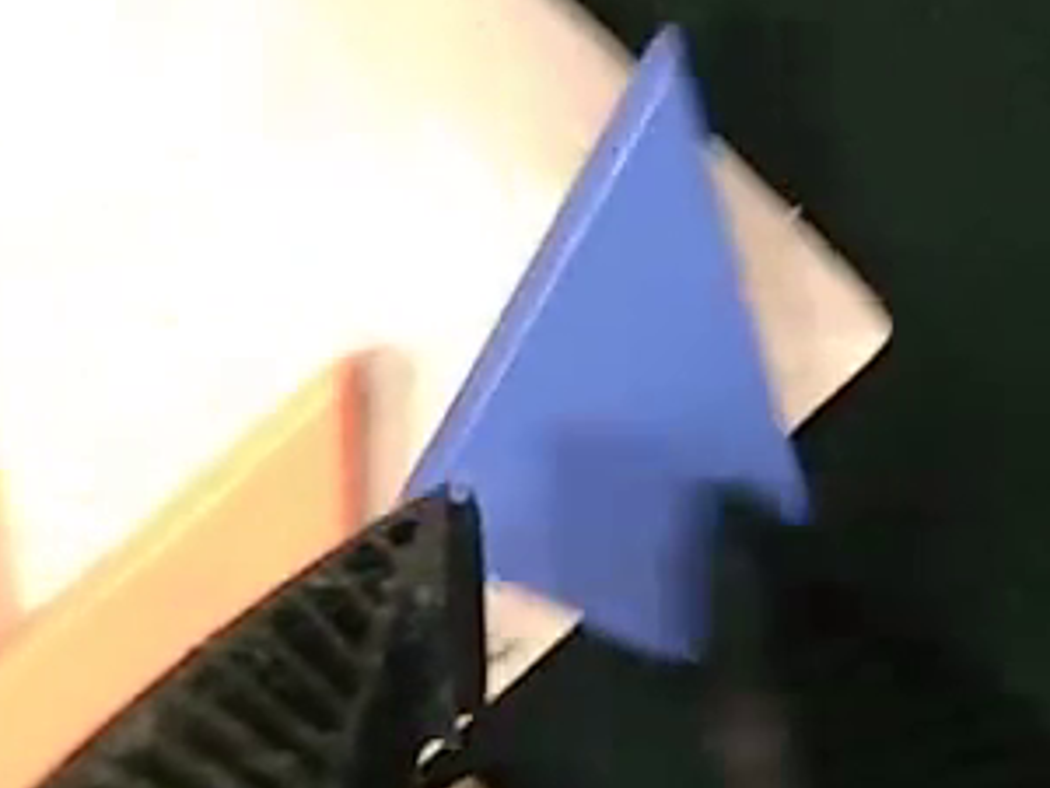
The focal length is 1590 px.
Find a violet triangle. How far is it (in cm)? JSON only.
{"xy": [624, 362], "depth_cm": 13.4}
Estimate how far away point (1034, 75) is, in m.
0.14
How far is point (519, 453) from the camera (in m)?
0.14
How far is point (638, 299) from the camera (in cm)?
13.2
